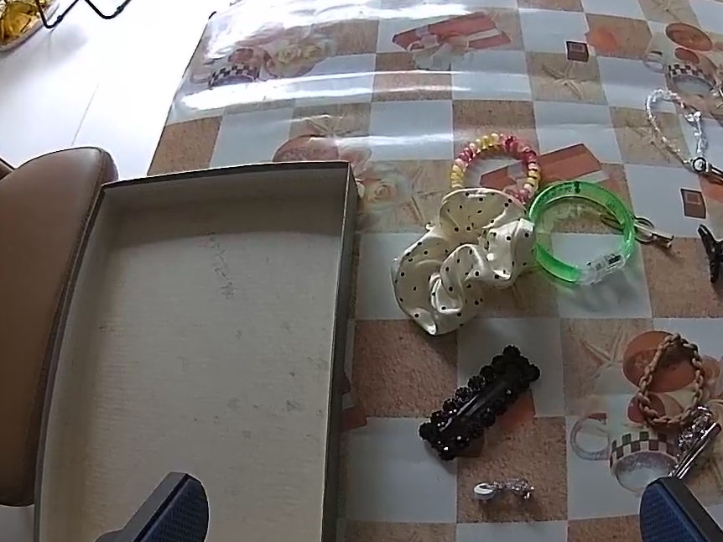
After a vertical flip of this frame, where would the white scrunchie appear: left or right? Right
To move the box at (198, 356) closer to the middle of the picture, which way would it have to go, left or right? Right
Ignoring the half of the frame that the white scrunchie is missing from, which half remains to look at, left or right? Right
